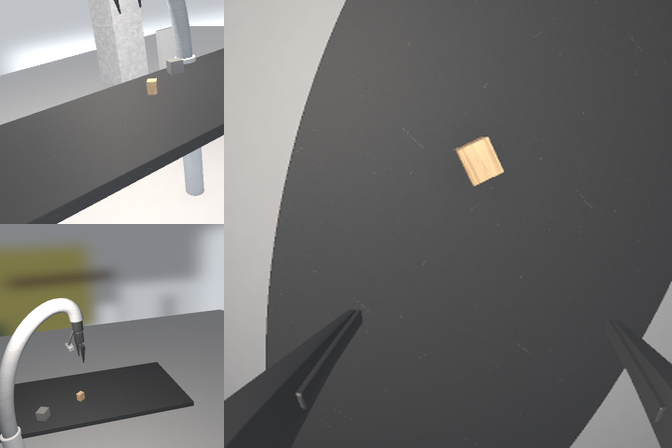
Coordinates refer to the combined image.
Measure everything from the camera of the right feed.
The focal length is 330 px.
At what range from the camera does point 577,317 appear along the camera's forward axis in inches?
15.52

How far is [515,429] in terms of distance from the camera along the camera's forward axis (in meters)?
0.45

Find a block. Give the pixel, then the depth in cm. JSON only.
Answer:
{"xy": [479, 159], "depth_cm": 29.8}

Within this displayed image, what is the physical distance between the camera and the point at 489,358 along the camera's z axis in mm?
405

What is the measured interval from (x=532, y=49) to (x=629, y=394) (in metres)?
1.61

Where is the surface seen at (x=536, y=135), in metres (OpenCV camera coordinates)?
(0.092, -0.094, 0.335)

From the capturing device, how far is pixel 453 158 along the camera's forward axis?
34.0cm

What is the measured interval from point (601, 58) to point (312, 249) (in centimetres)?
39.3

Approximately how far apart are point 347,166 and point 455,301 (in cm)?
19.4

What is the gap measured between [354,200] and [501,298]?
20.2 cm

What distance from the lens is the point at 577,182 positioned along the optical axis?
0.35 m

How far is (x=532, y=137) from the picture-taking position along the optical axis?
1.101 ft

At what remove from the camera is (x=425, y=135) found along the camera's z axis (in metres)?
0.33

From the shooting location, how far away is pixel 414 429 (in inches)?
17.25

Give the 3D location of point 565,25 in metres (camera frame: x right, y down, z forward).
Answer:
(0.124, -0.219, 0.303)
